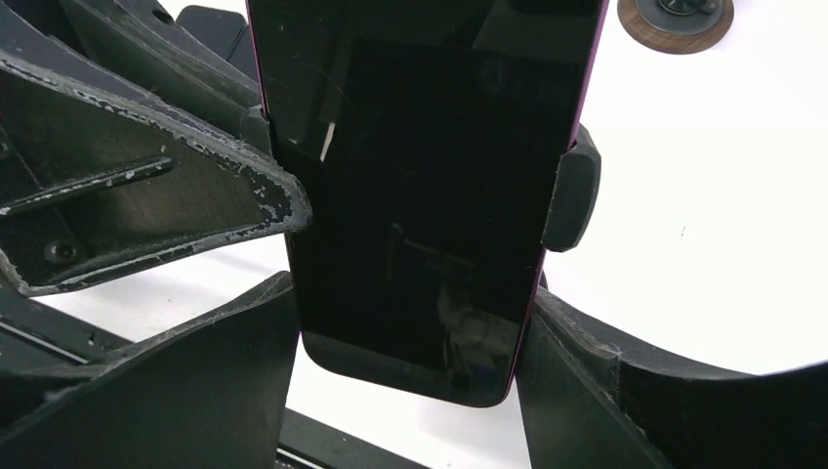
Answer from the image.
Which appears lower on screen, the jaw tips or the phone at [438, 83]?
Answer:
the jaw tips
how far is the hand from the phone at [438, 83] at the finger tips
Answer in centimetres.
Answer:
8.1 cm
